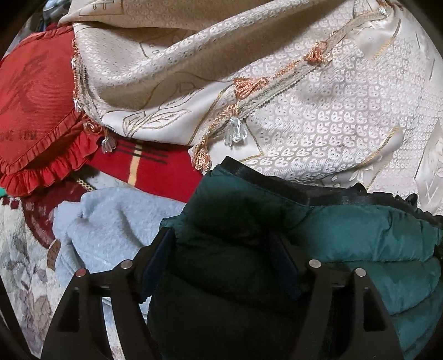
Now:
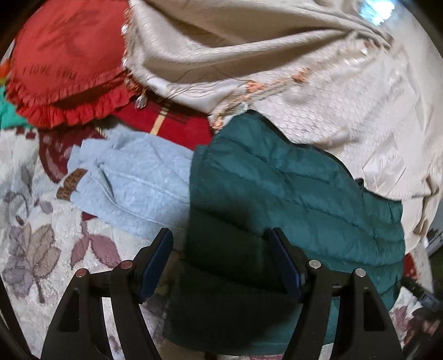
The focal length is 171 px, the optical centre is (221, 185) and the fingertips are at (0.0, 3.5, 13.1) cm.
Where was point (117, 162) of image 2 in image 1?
[81, 242]
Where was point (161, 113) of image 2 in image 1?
[135, 153]
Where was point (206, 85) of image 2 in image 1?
[177, 103]
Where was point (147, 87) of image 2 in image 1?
[105, 126]
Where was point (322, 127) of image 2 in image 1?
[366, 135]
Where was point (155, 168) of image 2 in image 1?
[117, 251]
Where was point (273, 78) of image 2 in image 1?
[276, 67]
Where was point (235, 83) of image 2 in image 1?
[217, 89]
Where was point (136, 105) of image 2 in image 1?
[103, 150]
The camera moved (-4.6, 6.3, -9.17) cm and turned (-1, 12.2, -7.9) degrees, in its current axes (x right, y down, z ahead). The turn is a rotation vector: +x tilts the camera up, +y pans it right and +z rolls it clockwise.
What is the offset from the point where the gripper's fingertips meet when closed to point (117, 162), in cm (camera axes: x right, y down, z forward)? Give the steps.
Match in image 1: (81, 242)
Lens distortion: too large to triangulate
Depth by eye: about 18.5 cm
Right of the camera: about -13.1 cm
Down from the camera: about -2.9 cm
From the fingertips = (right, down, depth) - fingertips = (-13.1, -2.9, 18.5) - (0.0, 3.5, 13.1) = (-13.1, -6.4, 5.4) cm
Between the fingers? no
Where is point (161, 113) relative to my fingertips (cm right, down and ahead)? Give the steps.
Match in image 1: (135, 153)
Lens distortion: noticeable, but triangulation still works here
With the camera's turn undone = (135, 153) rotated by (1, -12.2, 7.9) degrees = (89, 129)
Parallax in x = 89 - 161 = -72 px
Pixels from centre = 89 - 221 = -132 px
Depth = (focal length * move right - pixels from centre * move ahead) / parallax = (171 * (-4.6) - (-132) * (-9.17)) / (-72) = (-786.6 - 1210.44) / (-72) = -1997.04 / (-72) = 27.7 cm
Right of the camera: about -10.9 cm
Down from the camera: about -13.2 cm
From the fingertips = (right, down, depth) - fingertips = (-10.9, -13.2, 27.7) - (0.0, 3.5, 13.1) = (-10.9, -16.7, 14.6) cm
Between the fingers? no
